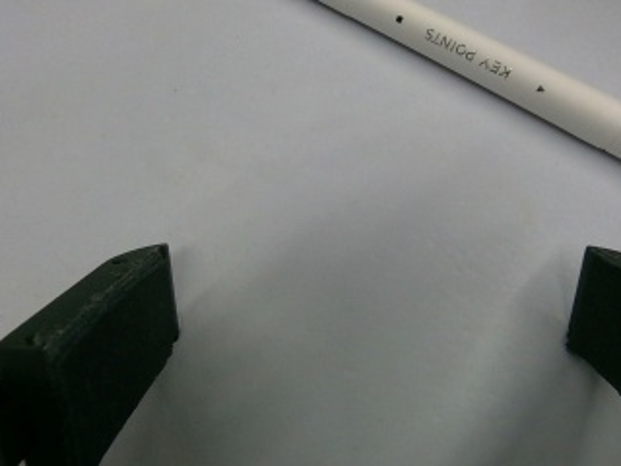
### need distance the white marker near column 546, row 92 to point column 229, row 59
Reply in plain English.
Somewhere around 0.10 meters.

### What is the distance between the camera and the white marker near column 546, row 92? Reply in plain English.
It's about 0.11 meters away.

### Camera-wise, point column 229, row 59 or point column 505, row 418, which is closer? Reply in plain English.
It's point column 505, row 418.

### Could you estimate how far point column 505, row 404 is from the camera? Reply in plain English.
Looks like 0.09 meters.

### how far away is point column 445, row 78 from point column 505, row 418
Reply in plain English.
It comes to 0.10 meters.

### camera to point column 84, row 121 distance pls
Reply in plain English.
The depth is 0.13 meters.

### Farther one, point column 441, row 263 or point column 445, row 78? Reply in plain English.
It would be point column 445, row 78.

